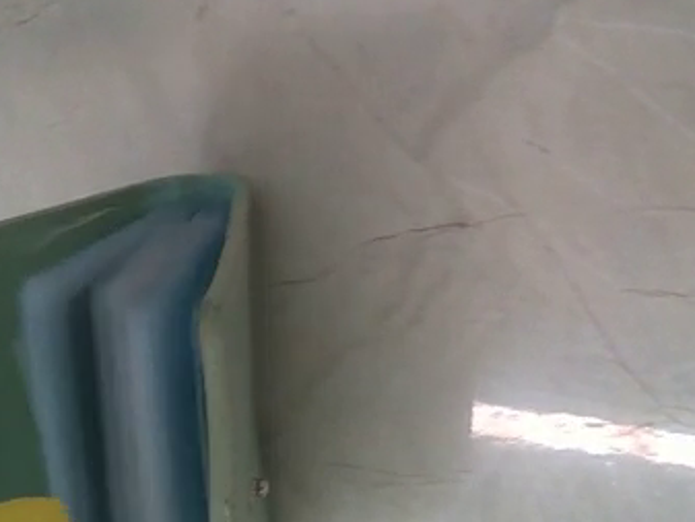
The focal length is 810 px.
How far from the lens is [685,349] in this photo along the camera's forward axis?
15.3 cm

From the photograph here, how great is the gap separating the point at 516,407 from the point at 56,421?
9.3cm

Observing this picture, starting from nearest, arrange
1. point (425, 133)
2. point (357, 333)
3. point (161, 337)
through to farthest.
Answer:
point (161, 337) < point (425, 133) < point (357, 333)

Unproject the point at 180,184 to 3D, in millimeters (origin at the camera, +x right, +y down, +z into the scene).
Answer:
(-39, -18, 193)

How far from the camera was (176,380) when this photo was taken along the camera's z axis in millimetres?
141

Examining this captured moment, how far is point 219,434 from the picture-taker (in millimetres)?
140

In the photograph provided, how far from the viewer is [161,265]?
0.150 metres

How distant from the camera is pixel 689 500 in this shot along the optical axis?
6.39 inches

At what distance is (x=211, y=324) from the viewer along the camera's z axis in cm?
13.4

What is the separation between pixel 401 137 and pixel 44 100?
10.3 cm

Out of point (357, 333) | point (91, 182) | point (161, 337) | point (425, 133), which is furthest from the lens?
point (91, 182)

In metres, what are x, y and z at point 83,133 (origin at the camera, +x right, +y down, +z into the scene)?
(-0.068, -0.033, 0.211)

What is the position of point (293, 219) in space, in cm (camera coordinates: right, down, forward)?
(-1.2, -1.0, 18.8)

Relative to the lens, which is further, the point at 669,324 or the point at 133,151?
the point at 133,151

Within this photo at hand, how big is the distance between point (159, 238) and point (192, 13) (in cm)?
5.6

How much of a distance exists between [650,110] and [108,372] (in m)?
0.106

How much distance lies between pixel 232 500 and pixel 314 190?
7.1cm

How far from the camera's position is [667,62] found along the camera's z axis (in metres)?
0.139

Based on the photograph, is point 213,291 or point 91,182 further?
point 91,182

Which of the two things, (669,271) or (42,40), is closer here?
(669,271)

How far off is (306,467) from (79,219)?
87 mm

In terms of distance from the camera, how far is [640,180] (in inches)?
5.82

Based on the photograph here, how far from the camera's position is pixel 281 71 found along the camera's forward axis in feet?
0.582
